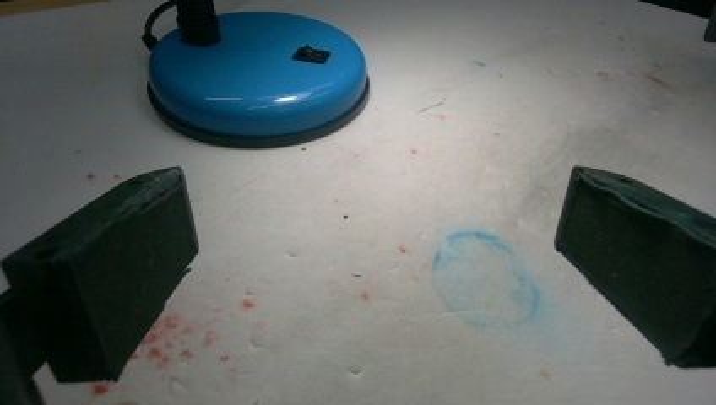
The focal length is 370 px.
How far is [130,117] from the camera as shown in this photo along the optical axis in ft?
0.715

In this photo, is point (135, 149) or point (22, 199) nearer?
point (22, 199)

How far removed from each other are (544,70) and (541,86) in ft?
0.110

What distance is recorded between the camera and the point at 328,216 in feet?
0.581

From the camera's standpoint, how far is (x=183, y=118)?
20.5cm

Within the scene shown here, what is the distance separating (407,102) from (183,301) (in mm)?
186

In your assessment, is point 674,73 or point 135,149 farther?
point 674,73

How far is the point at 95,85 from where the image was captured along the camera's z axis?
0.238 metres

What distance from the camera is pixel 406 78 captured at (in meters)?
0.277

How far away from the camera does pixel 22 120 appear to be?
207 mm

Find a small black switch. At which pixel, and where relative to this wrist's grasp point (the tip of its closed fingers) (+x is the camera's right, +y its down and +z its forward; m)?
(311,54), offset (-0.035, -0.090, 0.126)

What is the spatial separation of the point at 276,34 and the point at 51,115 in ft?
0.475

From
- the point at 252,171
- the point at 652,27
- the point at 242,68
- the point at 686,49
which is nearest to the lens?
the point at 252,171

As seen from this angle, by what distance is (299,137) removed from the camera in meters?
0.211

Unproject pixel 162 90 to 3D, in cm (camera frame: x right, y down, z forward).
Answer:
(-11.1, -6.4, 20.7)

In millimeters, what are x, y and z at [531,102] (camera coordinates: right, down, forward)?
(126, -74, 266)

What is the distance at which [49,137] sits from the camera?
200 millimetres

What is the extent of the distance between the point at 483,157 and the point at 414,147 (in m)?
0.042
